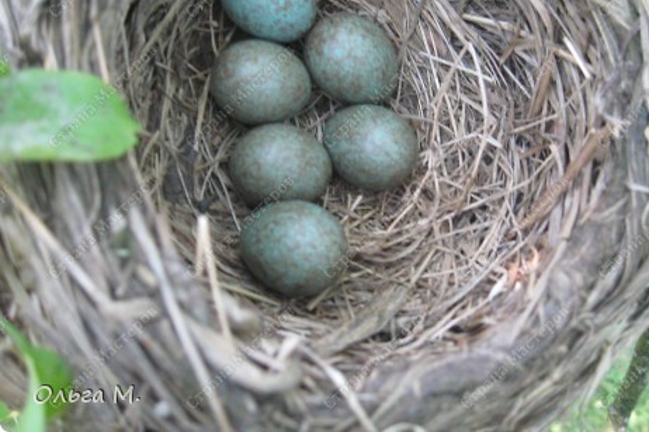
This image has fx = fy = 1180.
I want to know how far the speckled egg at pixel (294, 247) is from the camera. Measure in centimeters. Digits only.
30.4

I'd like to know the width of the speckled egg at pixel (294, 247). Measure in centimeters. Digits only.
2.4

